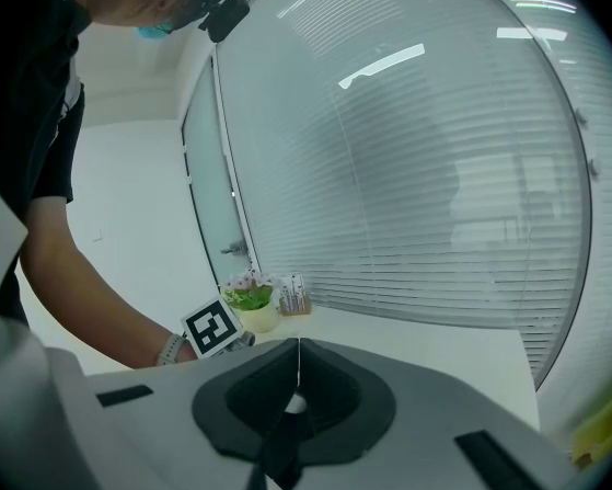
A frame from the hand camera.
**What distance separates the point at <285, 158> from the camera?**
Roughly 21.0 inches.

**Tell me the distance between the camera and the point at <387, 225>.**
Roughly 15.1 inches.

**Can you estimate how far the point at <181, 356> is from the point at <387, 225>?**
Roughly 18.4 inches.

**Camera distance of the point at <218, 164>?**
Roughly 32.9 inches.

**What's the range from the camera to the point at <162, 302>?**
Roughly 44.4 inches.

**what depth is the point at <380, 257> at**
Roughly 16.3 inches.

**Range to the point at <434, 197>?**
Roughly 11.9 inches.

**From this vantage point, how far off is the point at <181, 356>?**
Roughly 6.1 inches.

